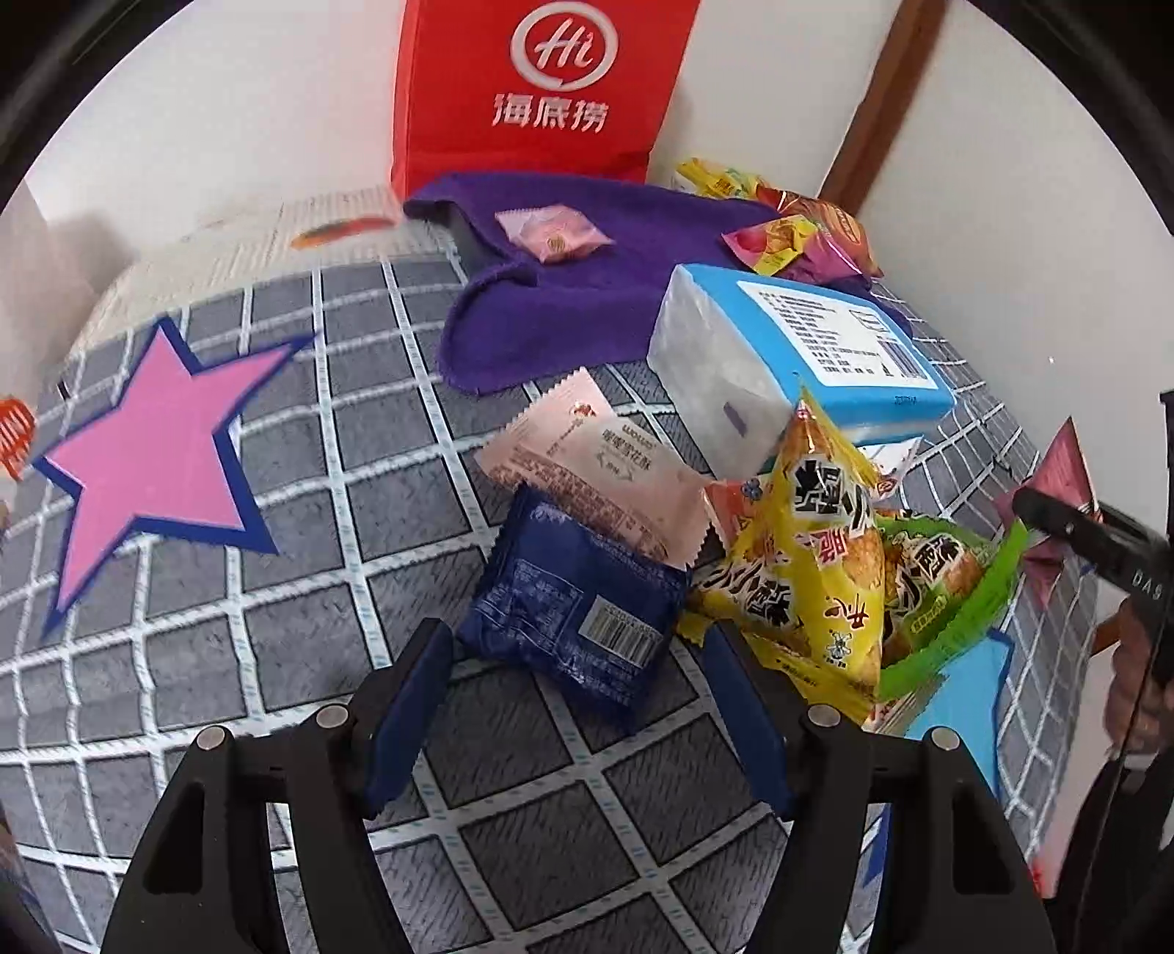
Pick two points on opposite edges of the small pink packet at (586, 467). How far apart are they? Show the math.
Actual size ~ 7.5 cm
Opposite edges: (525, 411), (691, 563)
Size in pixels = sqrt((691 - 525)**2 + (563 - 411)**2) = 225 px
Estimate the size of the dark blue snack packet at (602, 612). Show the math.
Actual size ~ 5.5 cm
Opposite edges: (488, 563), (667, 640)
Size in pixels = sqrt((667 - 488)**2 + (640 - 563)**2) = 195 px
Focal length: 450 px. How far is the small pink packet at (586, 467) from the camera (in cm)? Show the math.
Distance from the camera = focal length * actual size / size in pixels = 450 * 7.5 / 225 = 15.0 cm
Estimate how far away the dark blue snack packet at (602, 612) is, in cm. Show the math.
Distance from the camera = focal length * actual size / size in pixels = 450 * 5.5 / 195 = 12.7 cm
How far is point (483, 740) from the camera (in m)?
0.108
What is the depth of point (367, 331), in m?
0.185
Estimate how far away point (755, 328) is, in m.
0.146
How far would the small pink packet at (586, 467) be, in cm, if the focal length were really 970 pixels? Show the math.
Distance from the camera = focal length * actual size / size in pixels = 970 * 7.5 / 225 = 32.3 cm
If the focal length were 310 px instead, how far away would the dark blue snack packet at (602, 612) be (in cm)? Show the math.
Distance from the camera = focal length * actual size / size in pixels = 310 * 5.5 / 195 = 8.7 cm
